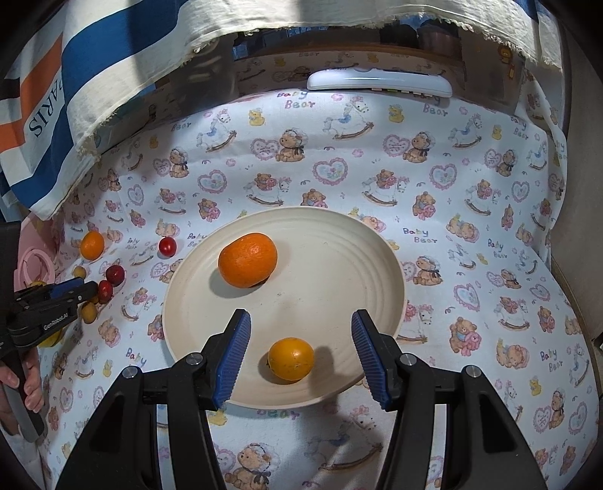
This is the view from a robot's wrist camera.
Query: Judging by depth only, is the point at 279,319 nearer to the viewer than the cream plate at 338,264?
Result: Yes
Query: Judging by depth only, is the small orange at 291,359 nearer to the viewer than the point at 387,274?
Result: Yes
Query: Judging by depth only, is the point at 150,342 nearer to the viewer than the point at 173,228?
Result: Yes
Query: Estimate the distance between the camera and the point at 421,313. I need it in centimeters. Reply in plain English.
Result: Roughly 16.3 cm.
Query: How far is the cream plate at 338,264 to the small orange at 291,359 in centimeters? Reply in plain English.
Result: It's about 10.3 cm.
